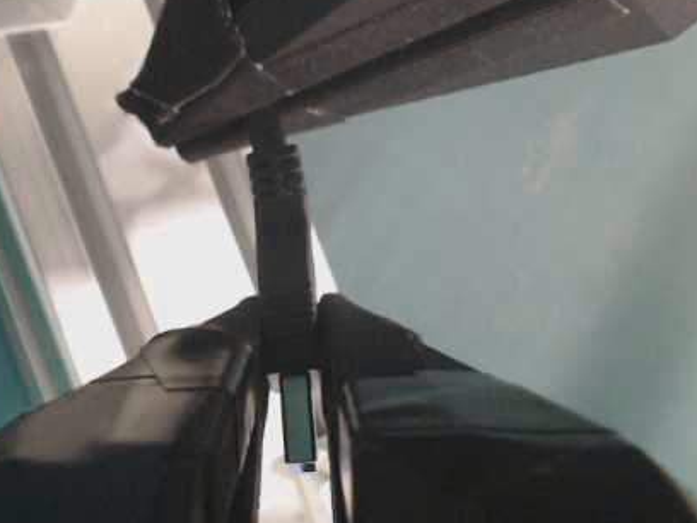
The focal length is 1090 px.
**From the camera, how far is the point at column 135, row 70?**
Somewhere near 8.4 inches.

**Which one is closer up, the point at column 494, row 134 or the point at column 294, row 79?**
That would be the point at column 294, row 79.

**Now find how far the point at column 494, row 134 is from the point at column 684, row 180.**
It comes to 2.7 inches.

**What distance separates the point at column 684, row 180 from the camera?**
Close to 12.8 inches.

